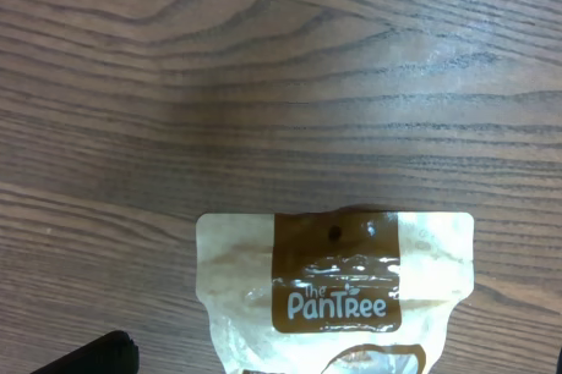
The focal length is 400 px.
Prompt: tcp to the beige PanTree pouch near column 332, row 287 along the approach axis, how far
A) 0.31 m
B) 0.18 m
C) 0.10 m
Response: C) 0.10 m

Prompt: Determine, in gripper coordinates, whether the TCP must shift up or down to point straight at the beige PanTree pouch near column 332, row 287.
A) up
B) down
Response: B) down

